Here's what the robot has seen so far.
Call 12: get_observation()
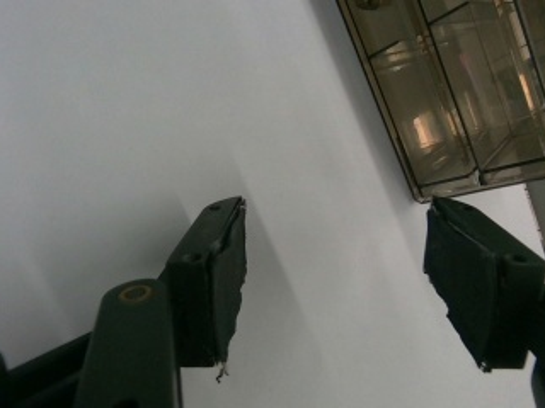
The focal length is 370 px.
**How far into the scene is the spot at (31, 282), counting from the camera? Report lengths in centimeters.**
9.3

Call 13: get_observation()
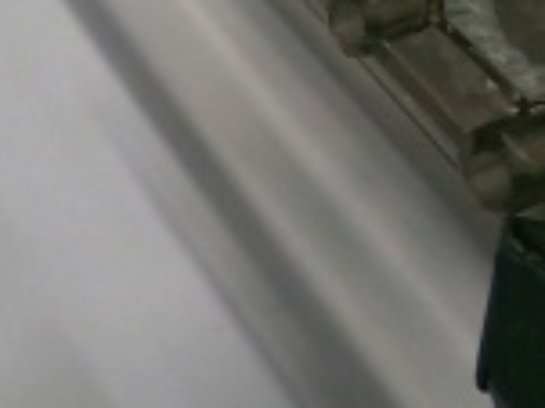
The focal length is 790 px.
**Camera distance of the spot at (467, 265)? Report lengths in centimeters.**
15.3

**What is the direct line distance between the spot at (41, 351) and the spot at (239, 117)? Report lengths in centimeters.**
6.3

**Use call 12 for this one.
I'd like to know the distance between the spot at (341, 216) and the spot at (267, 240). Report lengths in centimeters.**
4.2

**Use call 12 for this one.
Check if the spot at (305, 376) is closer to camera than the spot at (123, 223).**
nope

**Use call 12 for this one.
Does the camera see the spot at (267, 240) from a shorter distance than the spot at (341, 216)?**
yep

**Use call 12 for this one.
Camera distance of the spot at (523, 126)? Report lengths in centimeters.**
15.0

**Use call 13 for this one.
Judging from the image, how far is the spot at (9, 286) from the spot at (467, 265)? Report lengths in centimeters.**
8.2

